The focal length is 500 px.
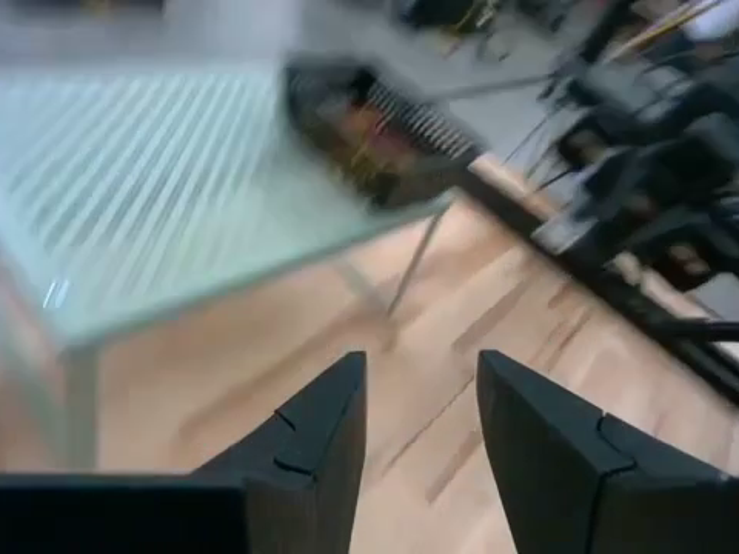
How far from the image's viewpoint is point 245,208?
33.3cm

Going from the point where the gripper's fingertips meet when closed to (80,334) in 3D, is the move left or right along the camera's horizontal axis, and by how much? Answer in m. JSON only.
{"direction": "left", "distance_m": 0.146}

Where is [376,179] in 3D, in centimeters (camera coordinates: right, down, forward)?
(0.5, -7.3, 37.2)

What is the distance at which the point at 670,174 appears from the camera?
17.43 inches

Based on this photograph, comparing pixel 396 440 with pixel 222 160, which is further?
pixel 396 440

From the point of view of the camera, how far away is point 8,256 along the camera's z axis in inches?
9.67

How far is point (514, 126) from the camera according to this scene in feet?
11.888

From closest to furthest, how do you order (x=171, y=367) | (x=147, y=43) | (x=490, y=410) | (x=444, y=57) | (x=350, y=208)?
(x=490, y=410), (x=350, y=208), (x=171, y=367), (x=147, y=43), (x=444, y=57)

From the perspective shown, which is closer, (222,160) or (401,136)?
(222,160)

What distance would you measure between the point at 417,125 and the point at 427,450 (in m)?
0.283

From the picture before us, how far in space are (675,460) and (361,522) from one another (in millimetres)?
350

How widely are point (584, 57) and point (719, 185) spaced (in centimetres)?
81.6

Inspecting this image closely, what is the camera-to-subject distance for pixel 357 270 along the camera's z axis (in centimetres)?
56.8

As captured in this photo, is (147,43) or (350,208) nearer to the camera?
(350,208)

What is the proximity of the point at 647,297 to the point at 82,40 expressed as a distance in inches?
111.55

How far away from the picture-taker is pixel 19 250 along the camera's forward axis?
0.249 meters

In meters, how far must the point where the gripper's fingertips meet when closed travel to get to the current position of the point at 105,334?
0.189

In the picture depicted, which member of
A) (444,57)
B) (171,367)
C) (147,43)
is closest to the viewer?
(171,367)

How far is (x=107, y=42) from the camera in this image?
2.573 m

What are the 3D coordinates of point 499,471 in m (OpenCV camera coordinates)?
(0.024, 0.036, 0.091)

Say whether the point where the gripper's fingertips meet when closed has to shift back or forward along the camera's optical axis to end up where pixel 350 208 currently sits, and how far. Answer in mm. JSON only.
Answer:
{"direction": "forward", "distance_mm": 265}

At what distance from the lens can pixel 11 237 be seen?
0.826 ft

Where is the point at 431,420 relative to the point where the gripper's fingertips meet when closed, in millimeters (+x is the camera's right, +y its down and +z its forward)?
(45, 113, 348)

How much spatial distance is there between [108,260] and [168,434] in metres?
0.161

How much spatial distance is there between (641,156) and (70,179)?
44.2 centimetres

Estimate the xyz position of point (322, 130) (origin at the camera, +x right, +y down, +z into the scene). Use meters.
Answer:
(-0.036, -0.115, 0.392)

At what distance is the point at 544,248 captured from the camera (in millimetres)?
740
